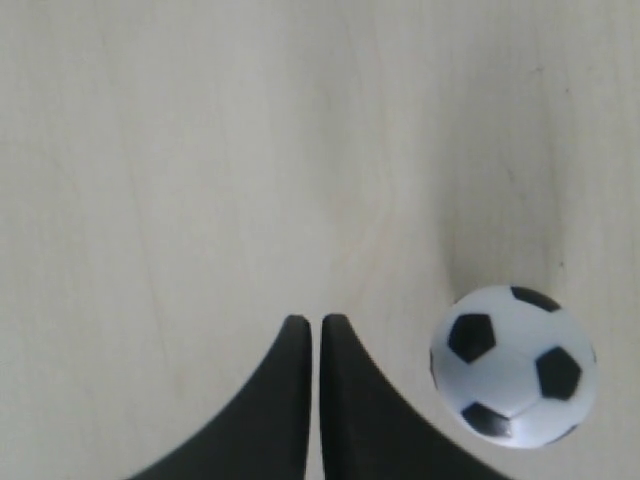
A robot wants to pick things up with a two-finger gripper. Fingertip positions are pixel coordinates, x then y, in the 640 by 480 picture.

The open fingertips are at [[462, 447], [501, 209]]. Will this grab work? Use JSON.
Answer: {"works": true}

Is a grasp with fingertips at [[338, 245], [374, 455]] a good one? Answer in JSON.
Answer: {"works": false, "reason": "misses"}

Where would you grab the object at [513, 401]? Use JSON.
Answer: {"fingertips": [[394, 358], [623, 310]]}

